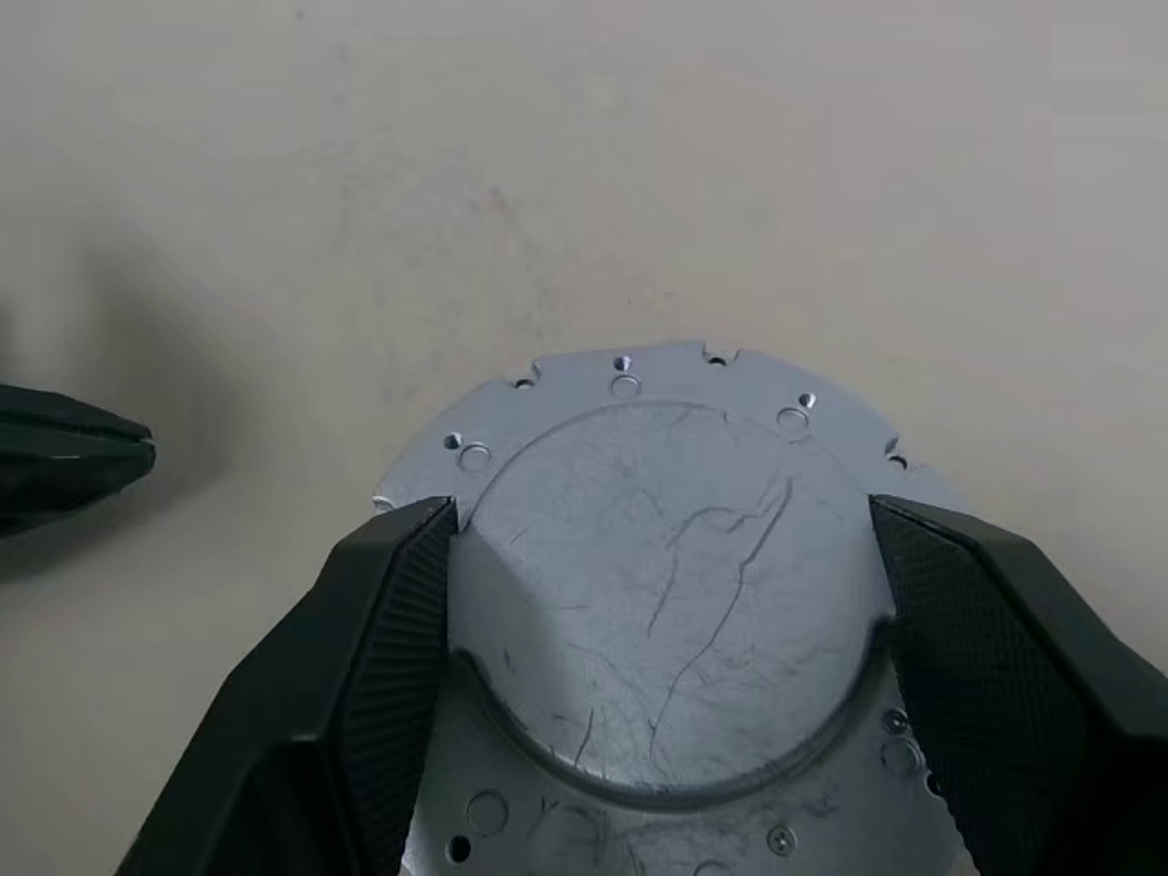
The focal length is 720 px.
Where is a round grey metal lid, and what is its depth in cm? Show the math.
Location: (670, 597)
Edges: (498, 382), (846, 729)
Apparent size = sqrt((846 - 498)^2 + (729 - 382)^2) = 491 px
Actual size ≈ 6.8 cm
Depth = focal length * actual size / apparent size = 720 * 6.8 / 491 = 10.0 cm
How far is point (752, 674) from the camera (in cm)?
8.7
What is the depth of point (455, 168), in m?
0.21
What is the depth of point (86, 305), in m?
0.18
